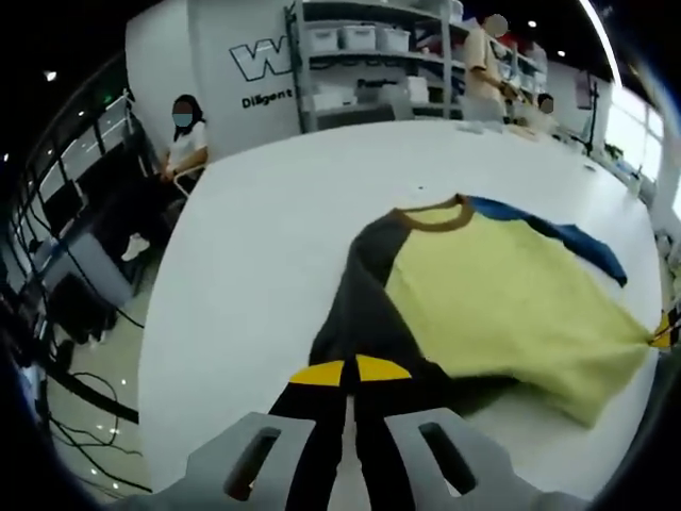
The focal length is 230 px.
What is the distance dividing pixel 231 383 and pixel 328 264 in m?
0.17

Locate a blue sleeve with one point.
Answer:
(575,240)

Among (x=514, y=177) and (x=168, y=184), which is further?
(x=168, y=184)

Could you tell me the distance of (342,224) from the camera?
32.1 centimetres

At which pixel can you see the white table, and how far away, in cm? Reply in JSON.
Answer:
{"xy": [267, 224], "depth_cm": 34.2}

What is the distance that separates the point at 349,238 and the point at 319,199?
0.12m

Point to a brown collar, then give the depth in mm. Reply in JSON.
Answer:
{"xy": [434, 217], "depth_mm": 303}

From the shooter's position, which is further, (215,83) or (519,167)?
(215,83)

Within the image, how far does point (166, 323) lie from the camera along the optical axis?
21.5 centimetres

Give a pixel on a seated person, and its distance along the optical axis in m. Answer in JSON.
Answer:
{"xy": [181, 149], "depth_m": 1.205}

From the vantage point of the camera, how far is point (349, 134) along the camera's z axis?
710 mm

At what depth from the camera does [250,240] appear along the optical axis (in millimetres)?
316

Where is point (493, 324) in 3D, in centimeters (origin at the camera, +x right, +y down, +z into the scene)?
(13.9, 6.5, 17.3)

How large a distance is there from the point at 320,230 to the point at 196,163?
149.6 cm

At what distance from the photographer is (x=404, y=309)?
206 millimetres

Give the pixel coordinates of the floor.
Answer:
(92,416)

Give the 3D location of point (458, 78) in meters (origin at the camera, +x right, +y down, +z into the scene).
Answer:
(1.580, -2.480, 2.136)

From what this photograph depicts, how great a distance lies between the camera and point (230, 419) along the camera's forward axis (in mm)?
139

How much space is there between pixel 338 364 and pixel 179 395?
0.647ft

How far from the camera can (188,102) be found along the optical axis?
1.08 metres

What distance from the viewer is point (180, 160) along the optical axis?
1.23 m

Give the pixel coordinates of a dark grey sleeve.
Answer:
(362,309)

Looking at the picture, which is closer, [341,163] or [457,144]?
[341,163]
